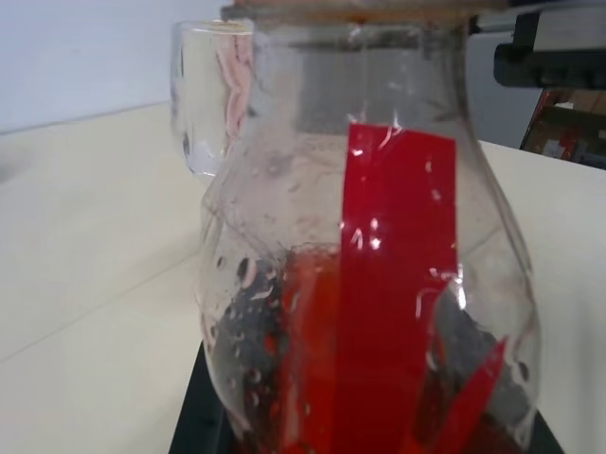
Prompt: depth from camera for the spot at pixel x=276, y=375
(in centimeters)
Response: Roughly 6.2 centimeters

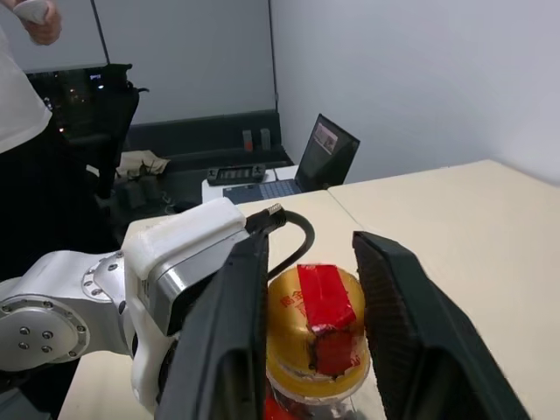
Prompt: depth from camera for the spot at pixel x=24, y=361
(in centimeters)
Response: Roughly 21.7 centimeters

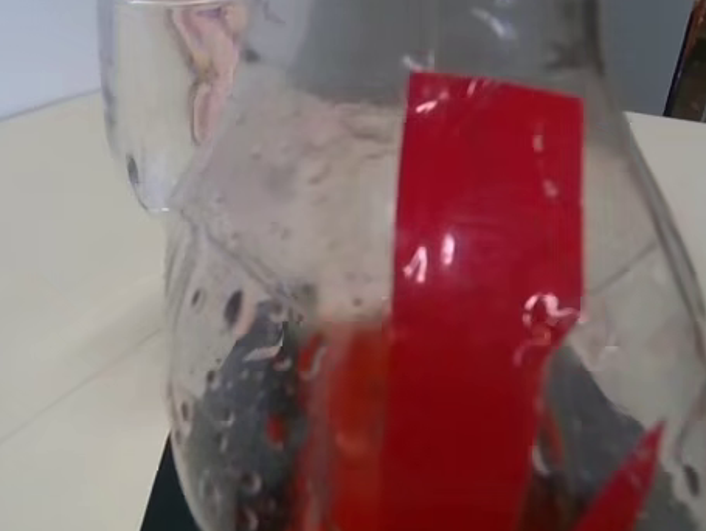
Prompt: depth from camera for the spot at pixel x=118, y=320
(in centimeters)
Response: Roughly 34.3 centimeters

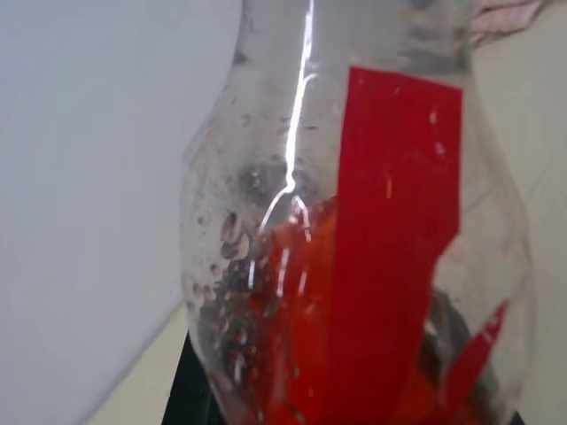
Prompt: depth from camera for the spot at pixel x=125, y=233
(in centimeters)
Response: Roughly 54.6 centimeters

